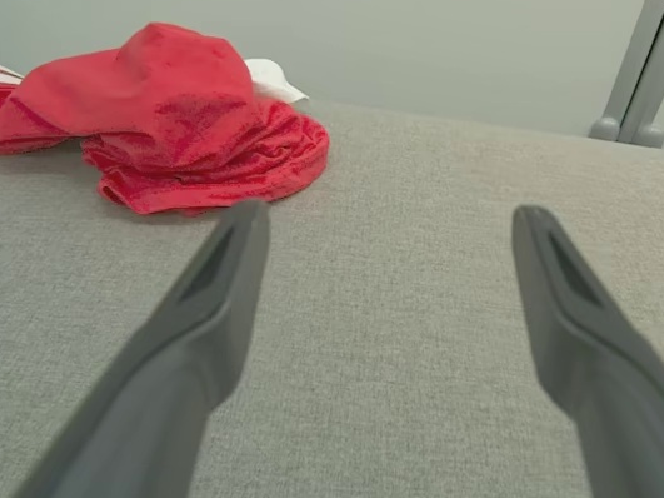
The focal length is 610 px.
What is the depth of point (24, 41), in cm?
86.4
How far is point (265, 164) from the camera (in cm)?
37.0
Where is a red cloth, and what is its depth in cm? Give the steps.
Position in the image: (196, 144)
Endpoints: (132, 38), (146, 213)
Apparent size = √((146 − 132)² + (213 − 38)²) = 176 px
Actual size ≈ 9.8 cm
Depth = focal length × actual size / apparent size = 610 × 9.8 / 176 = 34.0 cm
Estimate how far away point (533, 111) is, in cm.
88.1
